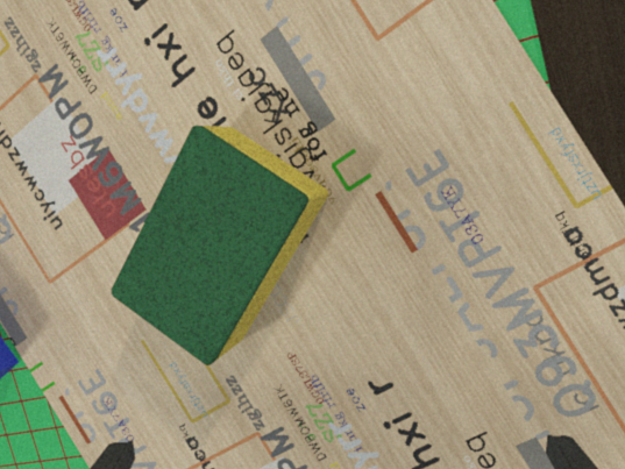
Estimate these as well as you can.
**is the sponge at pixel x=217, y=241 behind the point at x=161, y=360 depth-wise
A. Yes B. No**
B

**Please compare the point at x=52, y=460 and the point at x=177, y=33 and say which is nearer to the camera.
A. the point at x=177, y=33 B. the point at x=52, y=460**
A

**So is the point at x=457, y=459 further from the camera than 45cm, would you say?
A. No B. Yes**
A

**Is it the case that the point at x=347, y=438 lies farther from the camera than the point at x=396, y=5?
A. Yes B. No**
A

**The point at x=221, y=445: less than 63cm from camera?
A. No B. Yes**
B

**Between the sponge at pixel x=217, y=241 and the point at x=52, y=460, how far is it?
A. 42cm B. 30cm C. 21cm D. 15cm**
C

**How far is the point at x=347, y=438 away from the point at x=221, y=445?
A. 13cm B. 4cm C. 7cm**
C

